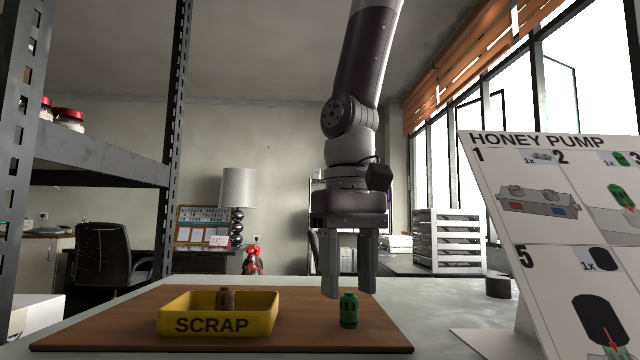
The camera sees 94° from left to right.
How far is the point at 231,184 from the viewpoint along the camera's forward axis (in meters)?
3.033

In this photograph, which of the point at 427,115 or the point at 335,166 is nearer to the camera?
the point at 335,166

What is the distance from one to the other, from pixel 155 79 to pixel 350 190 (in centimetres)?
338.6

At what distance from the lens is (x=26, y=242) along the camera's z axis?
2.721 meters

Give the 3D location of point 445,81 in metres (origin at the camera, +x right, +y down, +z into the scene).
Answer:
(0.945, -0.741, 2.258)

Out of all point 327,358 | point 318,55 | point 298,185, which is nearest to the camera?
point 327,358

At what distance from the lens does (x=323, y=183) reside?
3.420m

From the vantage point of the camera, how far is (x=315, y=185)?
134.44 inches

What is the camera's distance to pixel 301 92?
3.335 metres

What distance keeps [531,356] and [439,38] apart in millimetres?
2444

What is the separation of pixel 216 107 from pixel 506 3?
9.760 feet

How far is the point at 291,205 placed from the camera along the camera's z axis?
11.326 ft

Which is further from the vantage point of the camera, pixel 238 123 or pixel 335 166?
pixel 238 123

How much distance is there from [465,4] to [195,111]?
291.9 cm

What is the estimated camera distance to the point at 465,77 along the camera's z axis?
77.37 inches

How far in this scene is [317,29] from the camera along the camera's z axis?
221.7 centimetres

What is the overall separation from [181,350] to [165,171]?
519mm

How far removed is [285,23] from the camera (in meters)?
2.156

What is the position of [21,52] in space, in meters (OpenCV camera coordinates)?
(-0.359, -0.154, 0.361)

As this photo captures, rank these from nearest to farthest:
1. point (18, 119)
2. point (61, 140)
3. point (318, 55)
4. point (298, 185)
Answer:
point (18, 119), point (61, 140), point (318, 55), point (298, 185)

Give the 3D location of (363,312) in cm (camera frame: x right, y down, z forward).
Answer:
(6.4, 19.6, 44.4)

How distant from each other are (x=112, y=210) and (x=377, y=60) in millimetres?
3862
